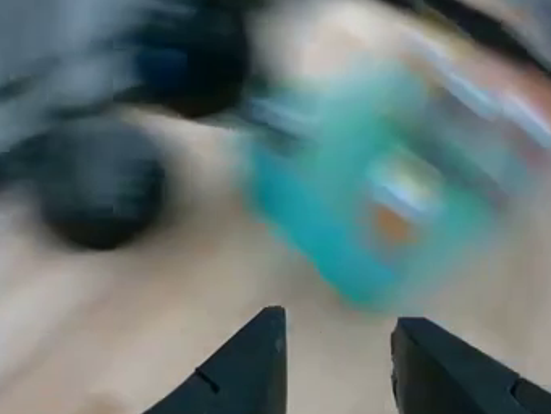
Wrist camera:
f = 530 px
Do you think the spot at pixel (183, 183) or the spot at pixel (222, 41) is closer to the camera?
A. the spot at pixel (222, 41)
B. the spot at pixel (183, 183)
A
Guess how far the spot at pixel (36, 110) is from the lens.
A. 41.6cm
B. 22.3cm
A
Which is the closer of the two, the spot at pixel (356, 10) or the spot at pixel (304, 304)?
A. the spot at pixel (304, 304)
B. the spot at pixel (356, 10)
A
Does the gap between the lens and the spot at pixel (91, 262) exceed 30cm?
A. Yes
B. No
A
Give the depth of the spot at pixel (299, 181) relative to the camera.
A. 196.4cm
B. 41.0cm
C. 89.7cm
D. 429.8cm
B
